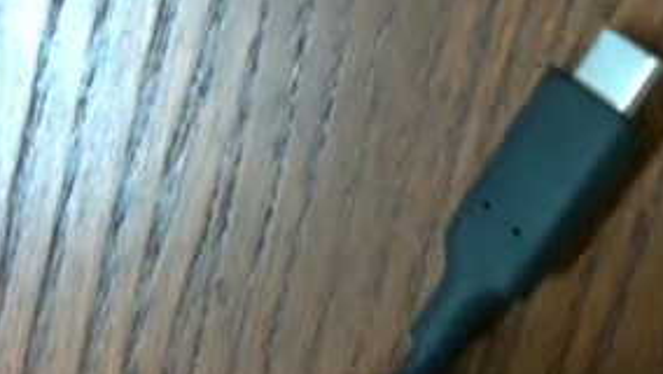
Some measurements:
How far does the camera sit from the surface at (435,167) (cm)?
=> 8.6cm
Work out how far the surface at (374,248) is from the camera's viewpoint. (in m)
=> 0.091m
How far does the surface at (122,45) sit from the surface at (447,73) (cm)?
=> 3.7cm
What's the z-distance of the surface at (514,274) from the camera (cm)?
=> 8.2cm
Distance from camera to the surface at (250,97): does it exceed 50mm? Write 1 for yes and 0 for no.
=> 1
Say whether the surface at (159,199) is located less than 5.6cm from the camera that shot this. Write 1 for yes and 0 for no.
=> 0
